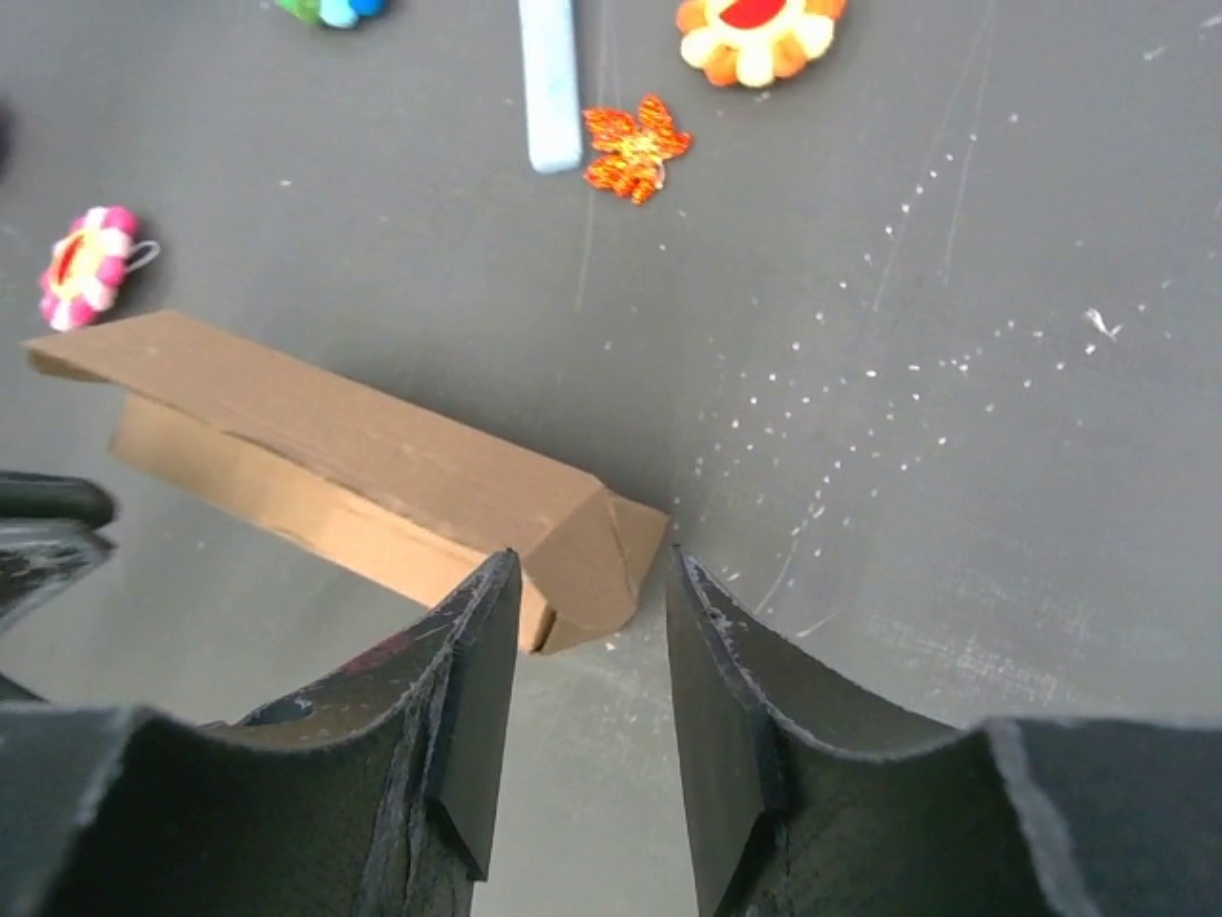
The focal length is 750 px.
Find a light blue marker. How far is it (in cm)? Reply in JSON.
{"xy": [548, 42], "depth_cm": 32.9}
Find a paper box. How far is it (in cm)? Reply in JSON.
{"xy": [388, 488], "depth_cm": 19.4}
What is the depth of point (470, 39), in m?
0.359
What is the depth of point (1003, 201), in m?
0.286
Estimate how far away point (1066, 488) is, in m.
0.266
